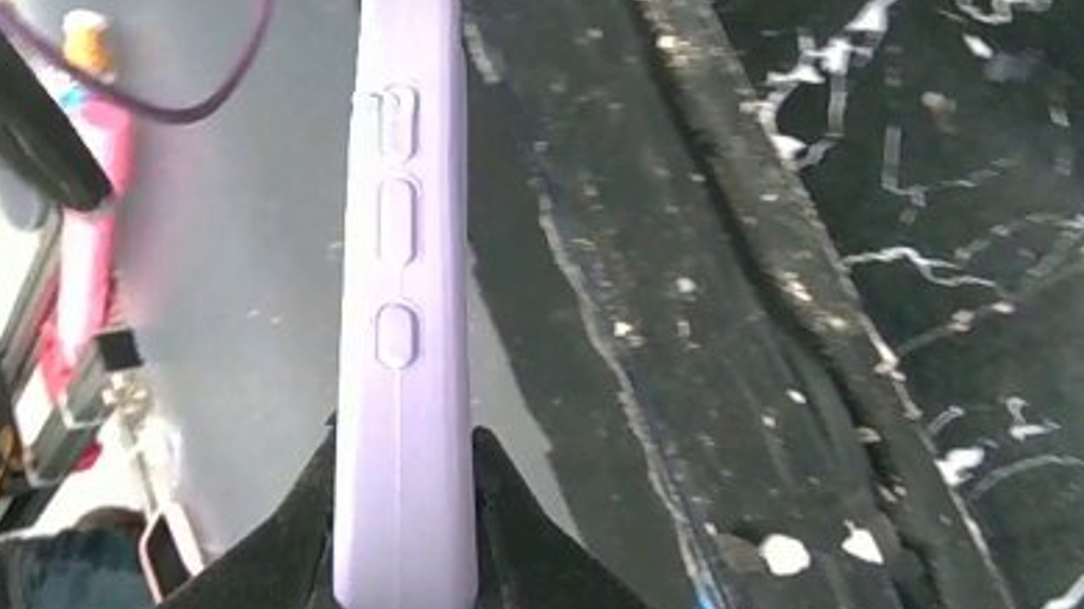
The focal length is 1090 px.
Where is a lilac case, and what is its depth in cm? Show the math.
Position in the image: (404, 493)
Endpoints: (343, 319), (465, 319)
Apparent size = 465 - 343 = 122 px
Physical size: about 1.1 cm
Distance from the camera = focal length * physical size / apparent size = 1090 * 1.1 / 122 = 9.8 cm
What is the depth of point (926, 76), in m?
0.281
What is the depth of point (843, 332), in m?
0.314
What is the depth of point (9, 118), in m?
0.115
